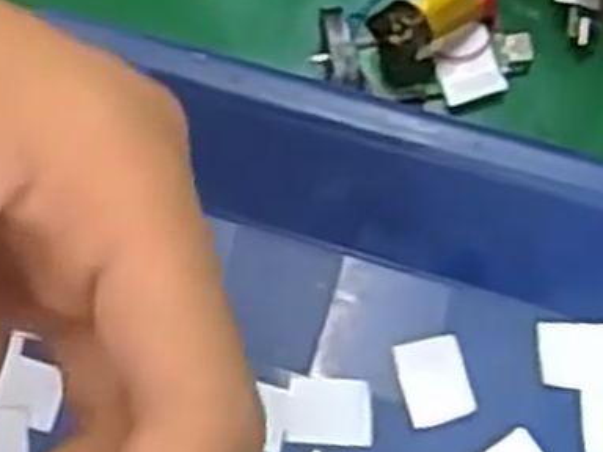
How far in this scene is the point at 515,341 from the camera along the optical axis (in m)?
0.30

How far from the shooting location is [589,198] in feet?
0.92

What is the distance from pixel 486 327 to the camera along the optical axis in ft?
0.98

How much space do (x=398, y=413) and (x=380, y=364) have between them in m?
0.01

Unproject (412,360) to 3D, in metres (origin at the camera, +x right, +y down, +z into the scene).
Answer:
(0.026, 0.032, 0.297)

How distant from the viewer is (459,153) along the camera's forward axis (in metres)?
0.28

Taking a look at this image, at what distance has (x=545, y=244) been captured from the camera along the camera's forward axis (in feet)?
0.95

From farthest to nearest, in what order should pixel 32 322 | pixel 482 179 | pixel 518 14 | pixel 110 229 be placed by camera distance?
pixel 518 14 > pixel 482 179 > pixel 32 322 > pixel 110 229

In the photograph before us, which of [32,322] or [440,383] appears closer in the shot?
[32,322]

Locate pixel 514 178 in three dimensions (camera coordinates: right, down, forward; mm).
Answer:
(48, -11, 281)

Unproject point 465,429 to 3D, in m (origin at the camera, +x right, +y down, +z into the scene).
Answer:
(0.038, 0.047, 0.293)

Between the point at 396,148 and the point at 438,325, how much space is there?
0.04m

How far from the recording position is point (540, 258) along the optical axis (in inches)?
11.49

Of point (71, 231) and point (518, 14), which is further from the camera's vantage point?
point (518, 14)

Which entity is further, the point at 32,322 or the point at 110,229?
the point at 32,322

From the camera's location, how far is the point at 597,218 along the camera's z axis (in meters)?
0.28

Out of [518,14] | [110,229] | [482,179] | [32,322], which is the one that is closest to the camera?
[110,229]

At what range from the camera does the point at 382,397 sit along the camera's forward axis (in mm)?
297

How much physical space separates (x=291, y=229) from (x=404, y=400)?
0.160ft

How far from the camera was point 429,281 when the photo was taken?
0.30m

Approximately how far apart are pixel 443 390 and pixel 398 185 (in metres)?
0.05

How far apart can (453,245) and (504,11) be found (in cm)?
6.4

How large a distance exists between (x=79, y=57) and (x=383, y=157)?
0.12 m
